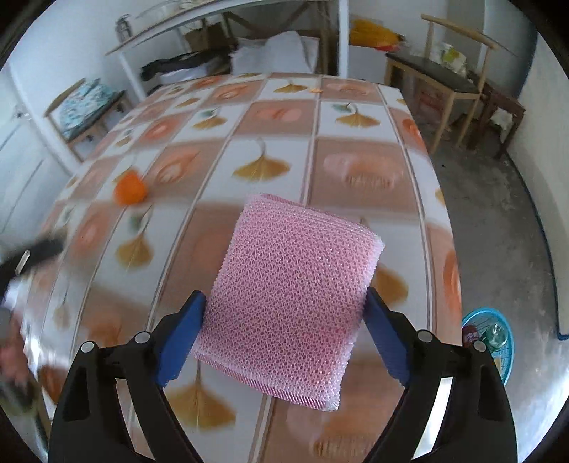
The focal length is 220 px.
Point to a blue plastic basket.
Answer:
(498, 338)

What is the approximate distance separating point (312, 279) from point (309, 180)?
0.11 metres

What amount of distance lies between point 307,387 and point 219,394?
0.07 meters

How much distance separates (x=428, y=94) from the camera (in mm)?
878

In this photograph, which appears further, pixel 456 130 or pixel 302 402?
pixel 456 130

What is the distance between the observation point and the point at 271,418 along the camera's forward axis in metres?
0.10

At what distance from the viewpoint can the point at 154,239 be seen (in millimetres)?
171

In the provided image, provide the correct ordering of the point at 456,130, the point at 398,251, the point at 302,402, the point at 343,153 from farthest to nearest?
the point at 456,130 → the point at 343,153 → the point at 398,251 → the point at 302,402

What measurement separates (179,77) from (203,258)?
4.113 feet

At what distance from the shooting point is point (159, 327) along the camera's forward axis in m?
0.07

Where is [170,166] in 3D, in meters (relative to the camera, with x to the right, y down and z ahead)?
(-0.131, -0.081, 0.224)

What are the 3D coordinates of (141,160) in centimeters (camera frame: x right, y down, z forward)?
(-19.7, -10.5, 24.7)

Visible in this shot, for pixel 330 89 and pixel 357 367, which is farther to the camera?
pixel 330 89

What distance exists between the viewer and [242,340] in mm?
93

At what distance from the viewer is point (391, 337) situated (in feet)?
0.24

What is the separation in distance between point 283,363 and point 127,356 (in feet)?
0.21

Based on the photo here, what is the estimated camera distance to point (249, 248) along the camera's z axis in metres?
0.12

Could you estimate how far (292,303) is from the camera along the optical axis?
97mm
